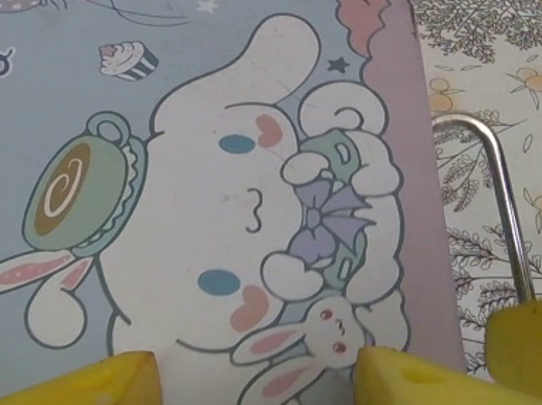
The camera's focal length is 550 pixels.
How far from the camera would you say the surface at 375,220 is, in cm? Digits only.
11.7
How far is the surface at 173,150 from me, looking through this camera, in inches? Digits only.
4.9
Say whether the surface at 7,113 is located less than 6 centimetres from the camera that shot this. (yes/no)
No
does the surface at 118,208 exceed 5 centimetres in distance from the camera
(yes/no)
Yes
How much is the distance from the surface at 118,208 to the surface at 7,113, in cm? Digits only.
4.0
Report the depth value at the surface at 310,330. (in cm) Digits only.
10.4
